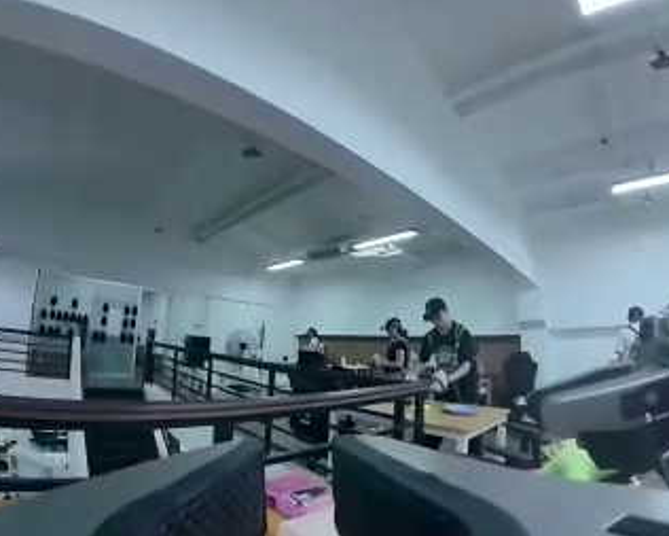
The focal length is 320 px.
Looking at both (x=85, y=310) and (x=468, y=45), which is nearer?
(x=468, y=45)

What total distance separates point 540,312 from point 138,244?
6886 millimetres

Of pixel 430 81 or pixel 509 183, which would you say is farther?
pixel 509 183

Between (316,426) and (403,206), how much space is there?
1.882 meters

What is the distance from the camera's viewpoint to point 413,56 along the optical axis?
8.062ft

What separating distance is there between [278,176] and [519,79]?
3.059 m

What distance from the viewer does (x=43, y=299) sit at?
4916mm

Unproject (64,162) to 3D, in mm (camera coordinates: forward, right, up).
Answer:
(3329, -3588, 1496)

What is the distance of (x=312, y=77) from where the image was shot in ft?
4.713

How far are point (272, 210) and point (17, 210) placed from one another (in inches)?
171.90

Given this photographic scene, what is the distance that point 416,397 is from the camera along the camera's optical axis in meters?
1.790

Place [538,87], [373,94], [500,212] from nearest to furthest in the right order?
[373,94] → [538,87] → [500,212]

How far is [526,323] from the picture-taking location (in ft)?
14.919

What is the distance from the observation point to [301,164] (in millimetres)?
3997

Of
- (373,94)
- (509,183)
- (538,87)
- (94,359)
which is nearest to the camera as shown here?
(373,94)

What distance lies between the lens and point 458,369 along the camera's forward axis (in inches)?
103.12

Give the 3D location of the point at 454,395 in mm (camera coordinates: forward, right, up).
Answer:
(2591, 1045, -1077)

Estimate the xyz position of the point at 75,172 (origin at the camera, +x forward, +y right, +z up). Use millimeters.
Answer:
(3602, -3640, 1419)

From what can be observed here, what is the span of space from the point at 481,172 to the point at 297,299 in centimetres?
465.4

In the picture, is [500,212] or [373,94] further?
[500,212]

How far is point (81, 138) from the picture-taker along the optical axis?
117.50 inches

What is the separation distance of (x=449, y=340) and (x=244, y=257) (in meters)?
4.625

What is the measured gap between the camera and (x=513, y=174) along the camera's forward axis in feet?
13.039
